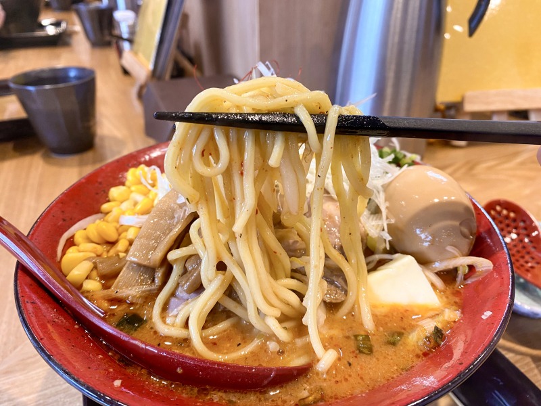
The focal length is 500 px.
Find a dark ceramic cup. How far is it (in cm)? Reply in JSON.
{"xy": [59, 106], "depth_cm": 36.1}
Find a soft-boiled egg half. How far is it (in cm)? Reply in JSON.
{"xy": [429, 215], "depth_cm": 23.5}
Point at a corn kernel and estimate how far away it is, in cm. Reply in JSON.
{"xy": [74, 261], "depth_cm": 23.2}
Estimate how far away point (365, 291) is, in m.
0.220
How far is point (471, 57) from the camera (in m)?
0.382
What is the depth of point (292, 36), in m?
0.380
